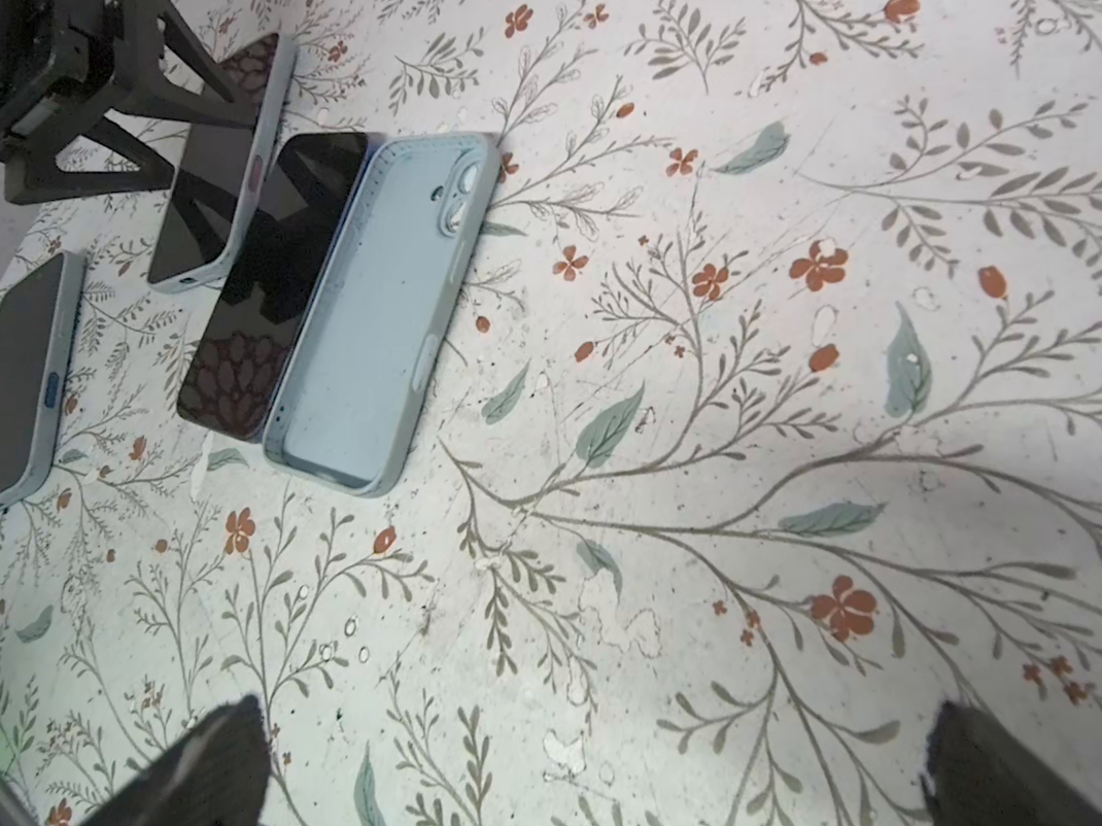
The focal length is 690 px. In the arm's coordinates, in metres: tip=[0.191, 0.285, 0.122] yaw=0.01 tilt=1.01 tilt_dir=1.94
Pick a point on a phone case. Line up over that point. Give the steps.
Phone case: pixel (378, 316)
Going straight down, the gripper lands at: (795, 729)
Gap right in the image: about -0.161 m
Gap up in the image: about 0.150 m
Image right, in the arm's axes = (cos(yaw), sin(yaw)) = (cos(0.01), sin(0.01)) = (1.000, 0.010)
Image up, in the arm's axes = (-sin(yaw), cos(yaw)) = (-0.010, 1.000)
Move = gap right * image right + gap up * image up = -0.161 * (1.000, 0.010) + 0.150 * (-0.010, 1.000) = (-0.163, 0.148) m
Goal = tip + move = (0.191, 0.285) + (-0.163, 0.148) = (0.028, 0.433) m
Length of the move = sqrt((-0.163)^2 + 0.148^2) = 0.220 m
Already lined up (within 0.02 m)? 0.220 >= 0.02, so no
